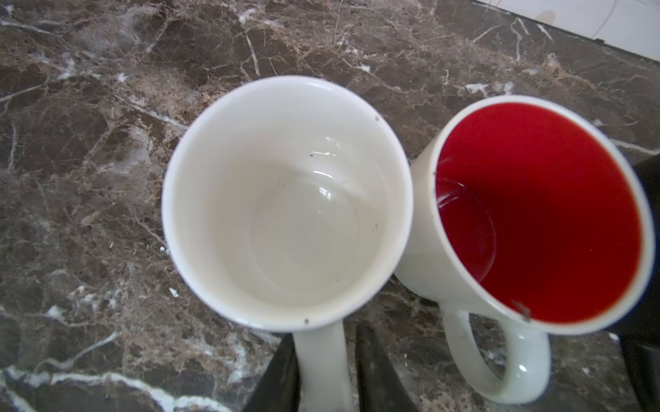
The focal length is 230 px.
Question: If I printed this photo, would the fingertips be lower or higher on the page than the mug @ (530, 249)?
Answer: lower

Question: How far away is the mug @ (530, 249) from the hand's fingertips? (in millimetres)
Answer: 113 mm

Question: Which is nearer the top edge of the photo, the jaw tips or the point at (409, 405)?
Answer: the jaw tips

